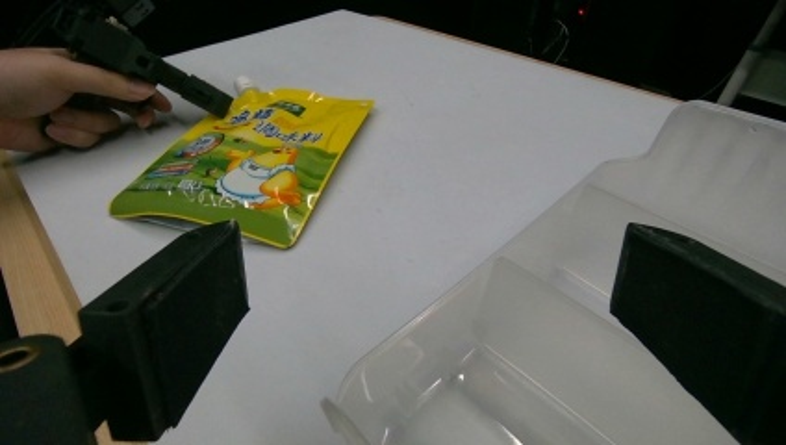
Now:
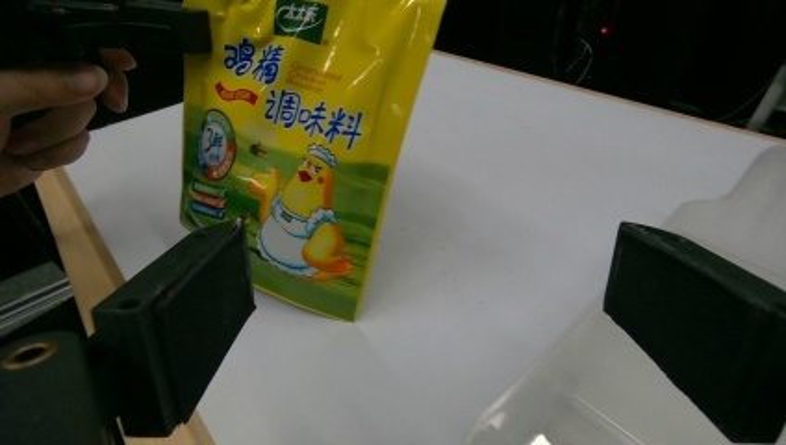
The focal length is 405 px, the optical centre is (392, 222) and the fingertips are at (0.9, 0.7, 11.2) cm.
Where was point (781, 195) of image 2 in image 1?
[693, 152]
